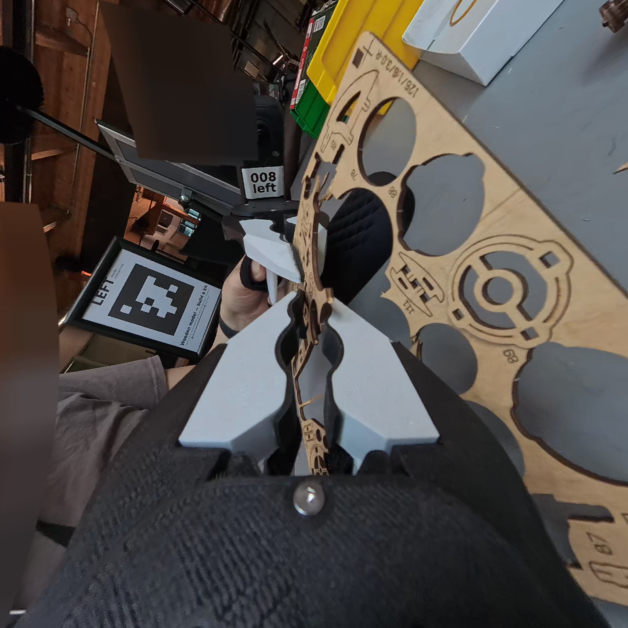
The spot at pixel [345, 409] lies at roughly 7.1 centimetres from the camera.
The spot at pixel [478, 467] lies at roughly 5.8 centimetres from the camera.
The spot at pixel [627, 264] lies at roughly 9.2 centimetres from the camera.
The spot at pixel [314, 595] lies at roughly 3.9 centimetres from the camera.
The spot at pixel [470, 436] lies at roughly 6.5 centimetres from the camera.
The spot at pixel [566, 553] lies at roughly 7.9 centimetres from the camera.
